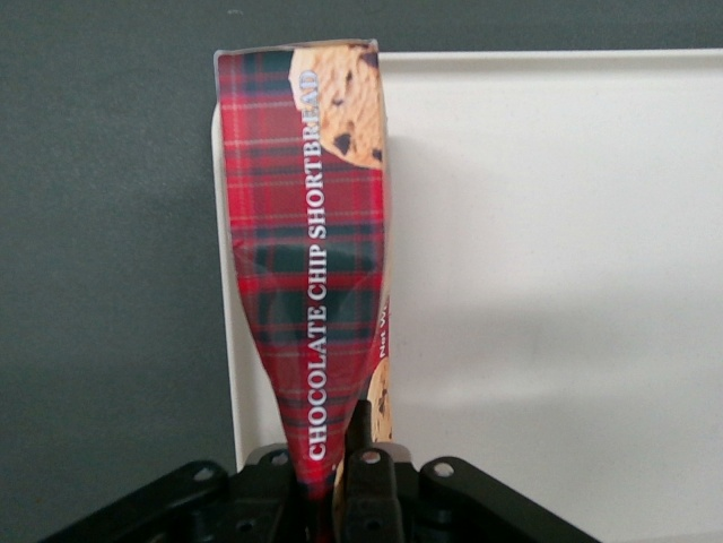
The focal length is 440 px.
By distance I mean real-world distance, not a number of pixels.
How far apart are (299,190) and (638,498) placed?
249 millimetres

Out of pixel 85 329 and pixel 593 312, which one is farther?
pixel 593 312

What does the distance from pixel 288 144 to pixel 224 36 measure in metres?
0.13

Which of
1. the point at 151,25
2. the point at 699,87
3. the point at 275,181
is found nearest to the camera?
the point at 275,181

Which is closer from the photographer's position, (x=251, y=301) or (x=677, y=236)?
(x=251, y=301)

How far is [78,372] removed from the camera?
199 millimetres

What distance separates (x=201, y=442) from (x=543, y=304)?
7.06 inches

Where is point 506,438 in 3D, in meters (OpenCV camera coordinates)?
(0.072, 0.082, 0.222)

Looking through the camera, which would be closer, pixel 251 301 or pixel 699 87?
pixel 251 301

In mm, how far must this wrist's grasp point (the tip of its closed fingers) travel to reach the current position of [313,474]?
58

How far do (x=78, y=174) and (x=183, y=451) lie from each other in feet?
0.44

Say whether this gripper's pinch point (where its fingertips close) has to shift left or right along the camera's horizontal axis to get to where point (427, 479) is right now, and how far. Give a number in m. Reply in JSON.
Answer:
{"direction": "right", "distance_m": 0.027}

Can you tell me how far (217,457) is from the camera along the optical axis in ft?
0.69

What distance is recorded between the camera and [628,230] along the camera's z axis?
8.63 inches

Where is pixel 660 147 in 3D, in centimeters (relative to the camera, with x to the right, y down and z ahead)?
(14.7, -6.5, 21.7)

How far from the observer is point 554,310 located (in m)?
0.22

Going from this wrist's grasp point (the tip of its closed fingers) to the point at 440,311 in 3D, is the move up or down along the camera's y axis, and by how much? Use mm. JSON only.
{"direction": "up", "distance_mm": 36}

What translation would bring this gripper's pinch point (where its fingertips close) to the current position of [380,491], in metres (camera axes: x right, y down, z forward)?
(0.016, -0.005, -0.067)

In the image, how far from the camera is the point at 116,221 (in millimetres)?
196

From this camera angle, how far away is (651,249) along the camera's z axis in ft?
0.73

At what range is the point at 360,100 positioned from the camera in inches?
4.03

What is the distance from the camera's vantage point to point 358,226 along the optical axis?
0.339ft

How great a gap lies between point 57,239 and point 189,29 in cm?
11.0

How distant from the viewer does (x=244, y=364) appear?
0.21 metres

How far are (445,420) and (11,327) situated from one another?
20.5cm

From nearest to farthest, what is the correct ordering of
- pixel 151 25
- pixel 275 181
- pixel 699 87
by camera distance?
pixel 275 181 < pixel 151 25 < pixel 699 87

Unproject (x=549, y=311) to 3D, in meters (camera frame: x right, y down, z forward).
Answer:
(0.092, 0.017, 0.219)
